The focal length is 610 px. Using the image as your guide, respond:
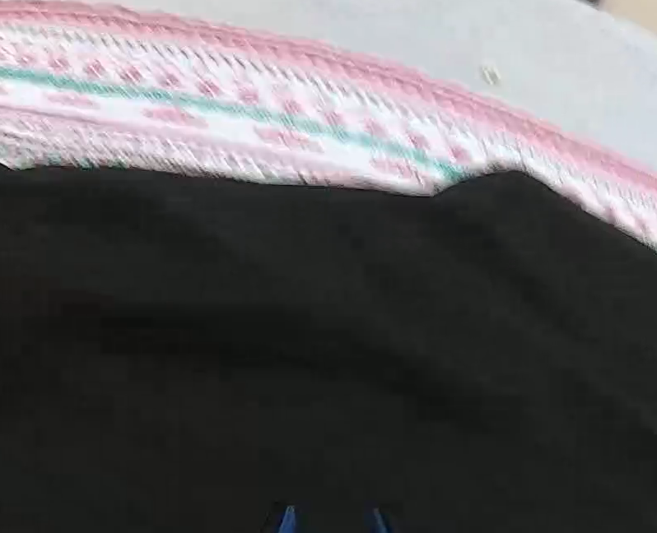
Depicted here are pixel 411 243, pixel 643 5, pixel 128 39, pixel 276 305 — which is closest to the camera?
pixel 276 305

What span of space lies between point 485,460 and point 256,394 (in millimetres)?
82

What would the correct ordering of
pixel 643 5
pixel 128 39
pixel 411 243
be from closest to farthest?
pixel 411 243, pixel 128 39, pixel 643 5

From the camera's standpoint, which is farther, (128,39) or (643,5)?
(643,5)

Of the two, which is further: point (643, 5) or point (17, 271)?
point (643, 5)

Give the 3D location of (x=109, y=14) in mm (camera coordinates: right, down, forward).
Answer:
(-184, -223, 463)

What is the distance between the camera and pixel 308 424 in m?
0.19

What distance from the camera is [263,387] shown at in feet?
0.65

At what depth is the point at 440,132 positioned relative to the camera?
1.339ft

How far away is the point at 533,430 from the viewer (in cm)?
21.0

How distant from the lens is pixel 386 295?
24.6 cm

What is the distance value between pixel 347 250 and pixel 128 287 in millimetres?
96

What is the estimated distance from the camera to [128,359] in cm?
19.5

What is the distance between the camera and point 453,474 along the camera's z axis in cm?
19.0

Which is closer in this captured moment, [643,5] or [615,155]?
[615,155]

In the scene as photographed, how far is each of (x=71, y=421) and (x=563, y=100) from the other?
0.52m

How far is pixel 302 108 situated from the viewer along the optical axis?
1.276 feet

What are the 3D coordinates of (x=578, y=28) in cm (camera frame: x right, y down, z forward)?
(38.9, -39.5, 85.4)

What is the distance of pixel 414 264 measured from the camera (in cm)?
26.6

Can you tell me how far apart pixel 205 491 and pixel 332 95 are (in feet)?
1.03

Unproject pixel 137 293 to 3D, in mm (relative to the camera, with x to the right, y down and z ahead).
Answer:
(-69, 8, 212)

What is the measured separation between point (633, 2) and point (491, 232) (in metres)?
2.27

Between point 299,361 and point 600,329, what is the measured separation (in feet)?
0.48
